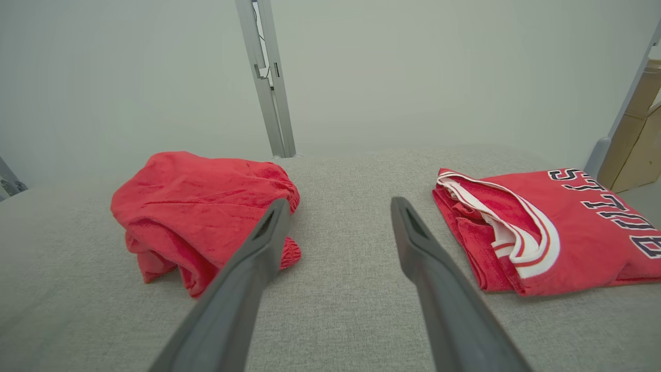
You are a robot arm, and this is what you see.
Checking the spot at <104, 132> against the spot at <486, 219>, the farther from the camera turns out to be the spot at <104, 132>.
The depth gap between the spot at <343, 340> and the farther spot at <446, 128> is 54.9 cm.
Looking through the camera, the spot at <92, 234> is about 32.2 cm away.
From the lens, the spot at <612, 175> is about 83.5 cm away.
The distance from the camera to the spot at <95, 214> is 36.5 cm.
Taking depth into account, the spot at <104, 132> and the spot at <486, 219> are 102.8 cm apart.
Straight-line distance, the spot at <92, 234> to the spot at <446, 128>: 81.3 cm.
